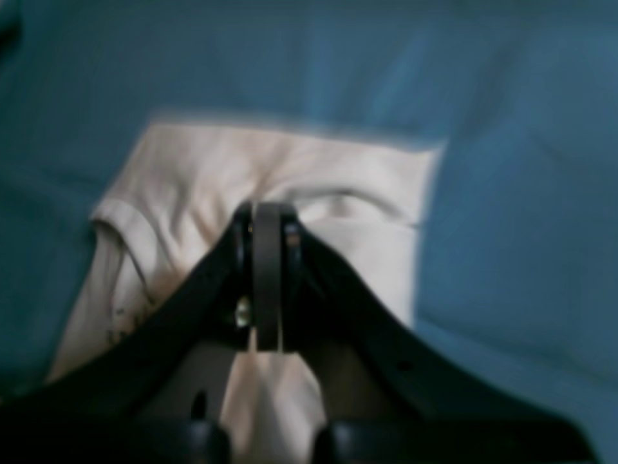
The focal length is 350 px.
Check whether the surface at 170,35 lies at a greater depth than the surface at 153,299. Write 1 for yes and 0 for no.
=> 1
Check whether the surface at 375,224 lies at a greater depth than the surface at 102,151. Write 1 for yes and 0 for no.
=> 0
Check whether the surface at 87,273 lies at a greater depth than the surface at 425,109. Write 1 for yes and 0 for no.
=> 1
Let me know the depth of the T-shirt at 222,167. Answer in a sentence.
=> In this image, the depth of the T-shirt at 222,167 is roughly 219mm.
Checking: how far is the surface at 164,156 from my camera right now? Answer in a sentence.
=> The distance from the camera to the surface at 164,156 comes out to 230mm.
